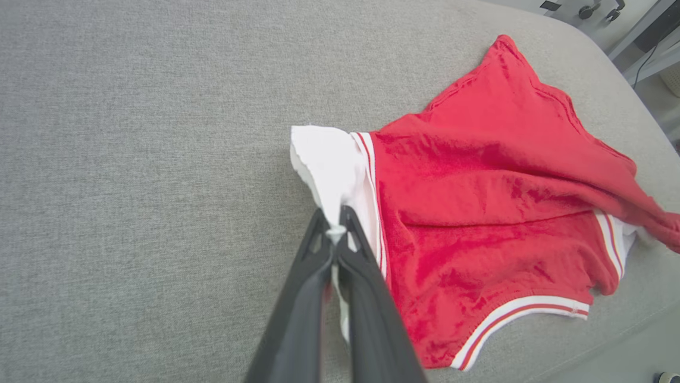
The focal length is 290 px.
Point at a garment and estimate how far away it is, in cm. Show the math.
Location: (504, 215)
Edge pixels: (438, 96), (566, 315)
Apparent size = √((566 − 438)² + (315 − 96)²) = 254 px
Actual size ≈ 22.6 cm
Depth = focal length × actual size / apparent size = 290 × 22.6 / 254 = 25.8 cm
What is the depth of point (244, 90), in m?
0.230
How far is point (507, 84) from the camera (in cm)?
32.7
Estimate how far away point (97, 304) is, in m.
0.157
